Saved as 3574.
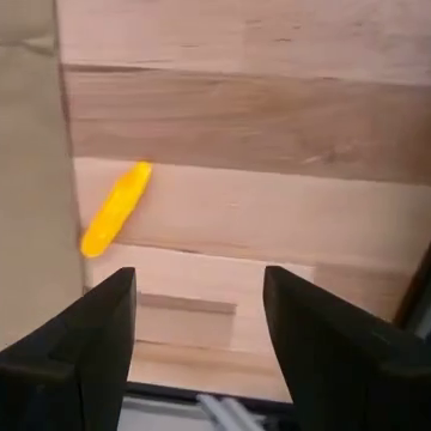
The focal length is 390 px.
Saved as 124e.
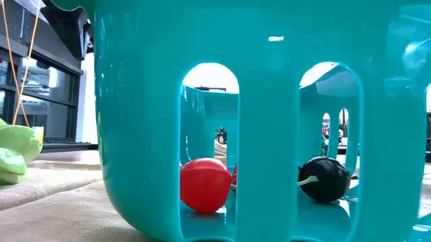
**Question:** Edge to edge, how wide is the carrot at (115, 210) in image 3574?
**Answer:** 0.016 meters

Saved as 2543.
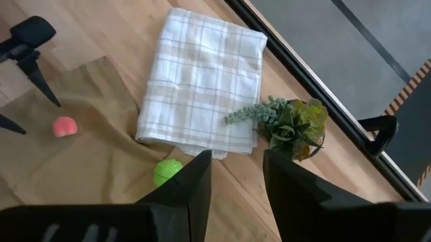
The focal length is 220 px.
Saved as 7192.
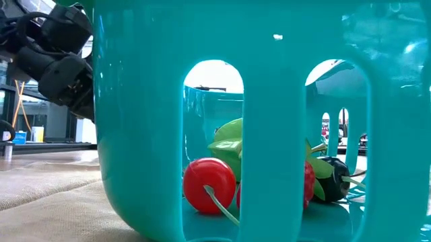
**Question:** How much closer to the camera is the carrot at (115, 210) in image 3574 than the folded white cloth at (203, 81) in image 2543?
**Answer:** 0.192 meters

